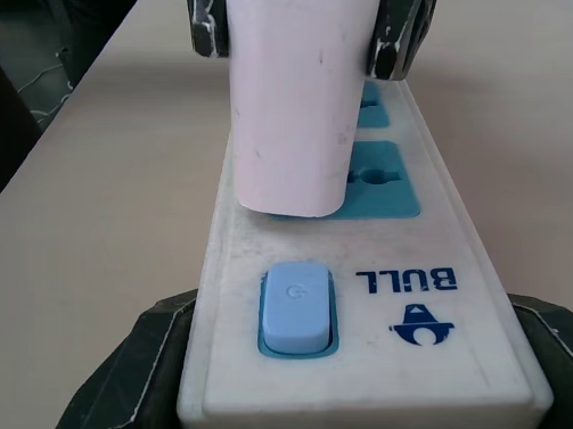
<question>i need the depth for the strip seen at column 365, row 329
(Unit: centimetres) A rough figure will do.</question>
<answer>Looks like 7 centimetres.</answer>
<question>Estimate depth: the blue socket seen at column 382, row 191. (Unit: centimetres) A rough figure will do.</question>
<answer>It's 10 centimetres away.</answer>
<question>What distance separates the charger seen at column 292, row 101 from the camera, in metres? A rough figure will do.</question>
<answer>Looks like 0.08 metres.</answer>
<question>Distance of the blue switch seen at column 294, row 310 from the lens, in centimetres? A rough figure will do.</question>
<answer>7 centimetres from the camera.</answer>
